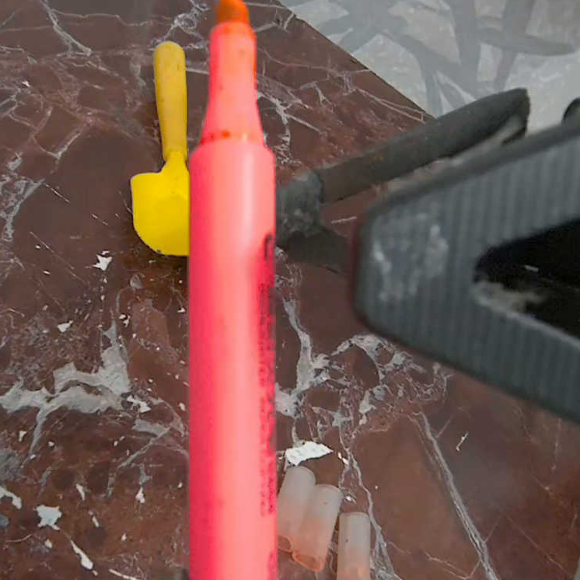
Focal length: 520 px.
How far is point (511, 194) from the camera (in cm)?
6.3
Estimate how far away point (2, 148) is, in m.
0.343
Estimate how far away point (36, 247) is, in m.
0.306
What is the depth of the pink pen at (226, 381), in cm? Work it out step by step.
True size ≈ 1.3 cm
Edge pixels: (190, 381), (274, 381)
Apparent size = 274 - 190 = 84 px
Distance = focal length × true size / apparent size = 520 × 1.3 / 84 = 8.0 cm
